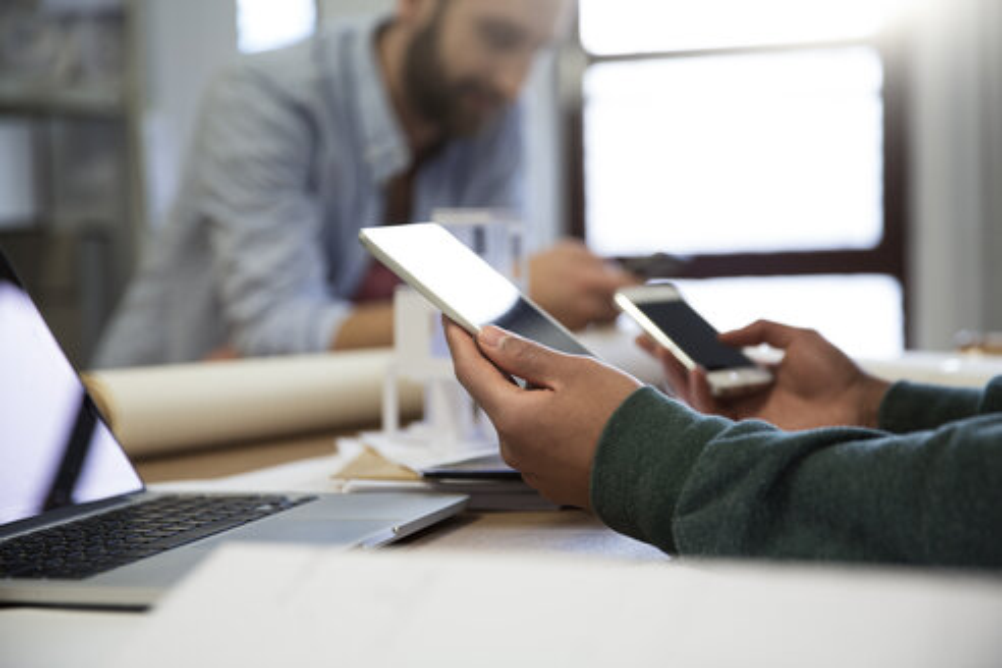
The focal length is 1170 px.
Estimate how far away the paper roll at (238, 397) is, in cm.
113.7
